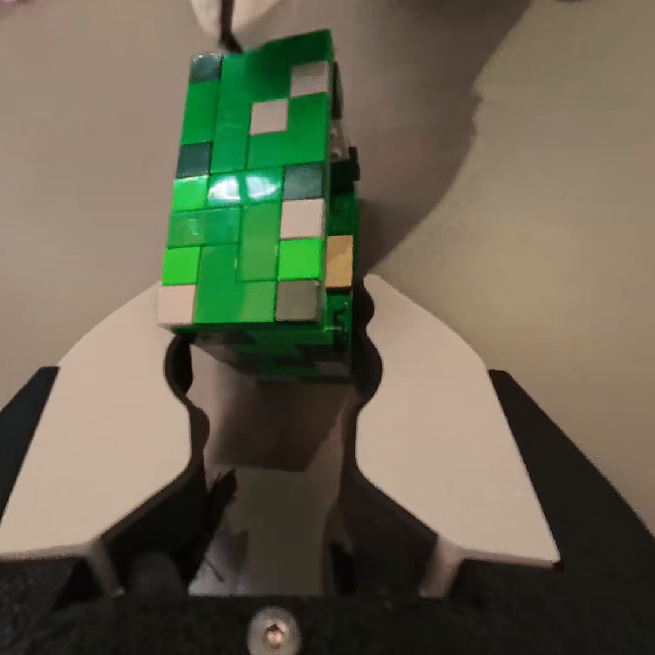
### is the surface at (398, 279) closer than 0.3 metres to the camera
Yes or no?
Yes.

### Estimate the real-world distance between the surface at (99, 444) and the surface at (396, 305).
Approx. 0.072 metres.

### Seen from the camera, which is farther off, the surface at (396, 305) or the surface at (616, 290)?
The surface at (616, 290).

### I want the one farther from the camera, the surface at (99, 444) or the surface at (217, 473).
The surface at (217, 473).

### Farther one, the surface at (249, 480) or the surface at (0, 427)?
The surface at (249, 480).

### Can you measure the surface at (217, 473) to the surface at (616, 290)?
Approx. 0.126 metres.

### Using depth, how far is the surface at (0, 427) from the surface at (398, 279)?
Approx. 0.114 metres.

